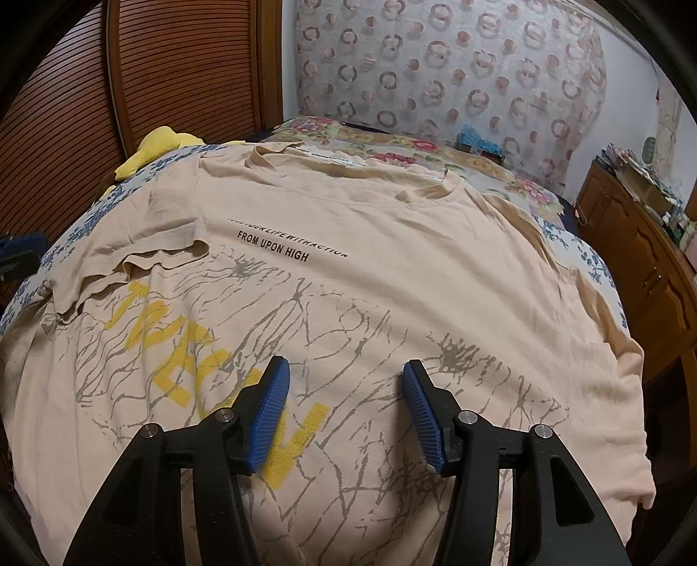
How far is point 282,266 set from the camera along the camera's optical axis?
174 mm

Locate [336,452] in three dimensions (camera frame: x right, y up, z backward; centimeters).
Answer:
(-0.5, -6.8, -10.3)

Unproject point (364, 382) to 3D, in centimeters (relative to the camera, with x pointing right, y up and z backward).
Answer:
(0.8, -4.2, -12.6)

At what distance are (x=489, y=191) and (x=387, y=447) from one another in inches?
40.42

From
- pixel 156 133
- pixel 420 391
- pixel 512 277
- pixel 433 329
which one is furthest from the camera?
pixel 156 133

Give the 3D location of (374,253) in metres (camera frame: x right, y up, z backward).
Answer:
(0.019, 0.029, -0.185)

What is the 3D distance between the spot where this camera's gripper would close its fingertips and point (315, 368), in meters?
0.017

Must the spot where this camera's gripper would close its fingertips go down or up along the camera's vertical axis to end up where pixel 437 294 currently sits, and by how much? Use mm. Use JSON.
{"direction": "up", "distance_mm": 38}

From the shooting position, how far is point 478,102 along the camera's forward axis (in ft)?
4.133

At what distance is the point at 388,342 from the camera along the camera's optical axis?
141 mm

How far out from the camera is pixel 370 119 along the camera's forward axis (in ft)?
5.395

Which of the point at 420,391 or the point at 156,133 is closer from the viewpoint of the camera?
the point at 420,391

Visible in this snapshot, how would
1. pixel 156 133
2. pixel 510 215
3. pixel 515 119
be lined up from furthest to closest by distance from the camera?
1. pixel 515 119
2. pixel 156 133
3. pixel 510 215

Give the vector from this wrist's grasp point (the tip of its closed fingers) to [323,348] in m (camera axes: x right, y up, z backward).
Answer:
(-0.013, 0.010, -0.008)

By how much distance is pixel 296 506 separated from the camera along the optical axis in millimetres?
84

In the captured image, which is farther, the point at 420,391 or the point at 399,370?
the point at 399,370

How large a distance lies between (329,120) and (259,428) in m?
1.419

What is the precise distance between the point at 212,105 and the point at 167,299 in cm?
106.1

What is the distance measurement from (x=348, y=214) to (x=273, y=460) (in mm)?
185

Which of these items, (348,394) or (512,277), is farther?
(512,277)

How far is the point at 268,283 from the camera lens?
16.4 centimetres

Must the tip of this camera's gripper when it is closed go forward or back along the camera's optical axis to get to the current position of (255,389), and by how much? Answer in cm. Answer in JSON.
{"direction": "back", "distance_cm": 3.5}

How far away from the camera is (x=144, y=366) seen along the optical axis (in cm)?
11.9

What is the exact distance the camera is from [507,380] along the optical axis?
0.411 ft

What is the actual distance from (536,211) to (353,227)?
0.989m

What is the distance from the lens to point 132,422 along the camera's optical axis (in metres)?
0.098

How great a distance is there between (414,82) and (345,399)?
6.398ft
